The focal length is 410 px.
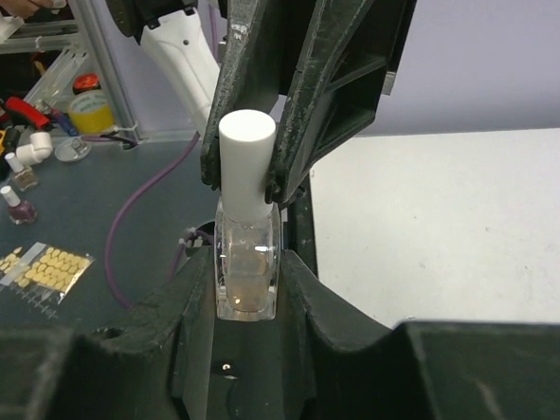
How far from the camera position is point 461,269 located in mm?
552

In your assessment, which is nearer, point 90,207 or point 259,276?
point 259,276

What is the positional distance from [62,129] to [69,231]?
310 millimetres

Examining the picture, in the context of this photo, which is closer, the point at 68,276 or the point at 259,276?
the point at 259,276

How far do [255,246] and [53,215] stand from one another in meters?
0.641

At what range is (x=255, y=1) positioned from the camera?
0.121 m

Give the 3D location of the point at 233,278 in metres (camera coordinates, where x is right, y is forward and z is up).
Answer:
(-0.014, 0.125, -0.021)

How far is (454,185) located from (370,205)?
14.1cm

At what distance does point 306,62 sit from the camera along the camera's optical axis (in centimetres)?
11.6

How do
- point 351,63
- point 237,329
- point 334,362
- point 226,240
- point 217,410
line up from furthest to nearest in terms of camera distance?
point 237,329, point 217,410, point 351,63, point 226,240, point 334,362

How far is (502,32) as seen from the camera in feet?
2.222

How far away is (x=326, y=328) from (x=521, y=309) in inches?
20.61

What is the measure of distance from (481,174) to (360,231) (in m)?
0.234

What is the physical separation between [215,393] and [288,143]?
1.338ft

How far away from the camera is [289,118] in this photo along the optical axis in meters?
0.113

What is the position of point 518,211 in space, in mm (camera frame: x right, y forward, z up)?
(347, 618, -3)

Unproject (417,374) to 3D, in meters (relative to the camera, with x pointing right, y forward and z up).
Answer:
(0.011, 0.034, -0.014)

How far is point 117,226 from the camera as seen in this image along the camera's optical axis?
62.9 cm

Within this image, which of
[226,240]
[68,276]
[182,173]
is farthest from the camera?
[182,173]

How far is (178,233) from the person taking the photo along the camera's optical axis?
2.019 feet

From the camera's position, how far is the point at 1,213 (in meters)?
0.659

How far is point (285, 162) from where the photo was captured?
4.35 inches
